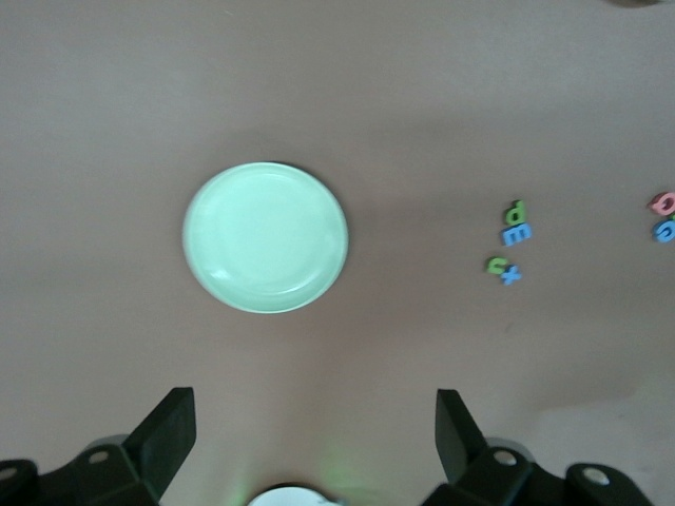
Prompt: the green plate seen at 266,239, width
Answer in centimetres.
Response: Maybe 20.4 centimeters.

